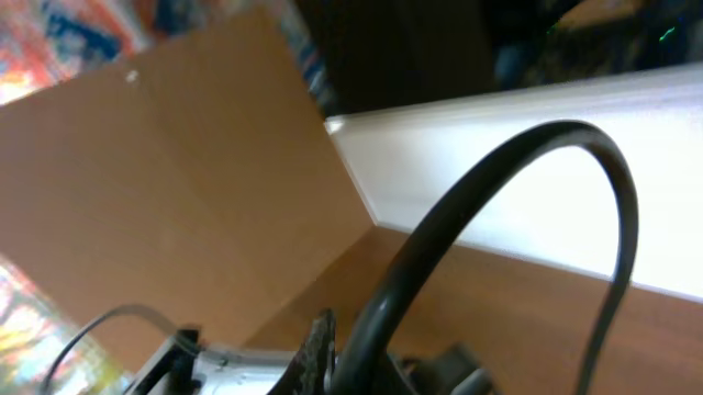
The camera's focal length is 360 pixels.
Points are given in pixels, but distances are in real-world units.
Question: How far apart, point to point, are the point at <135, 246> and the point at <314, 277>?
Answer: about 52 cm

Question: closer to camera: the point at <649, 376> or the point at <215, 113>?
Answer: the point at <649, 376>

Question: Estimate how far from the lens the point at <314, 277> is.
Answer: about 114 cm

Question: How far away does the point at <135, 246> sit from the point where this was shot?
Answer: about 84 cm

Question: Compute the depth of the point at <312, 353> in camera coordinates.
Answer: about 7 cm

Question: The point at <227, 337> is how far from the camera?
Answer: about 99 cm

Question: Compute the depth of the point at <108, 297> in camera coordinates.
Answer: about 81 cm

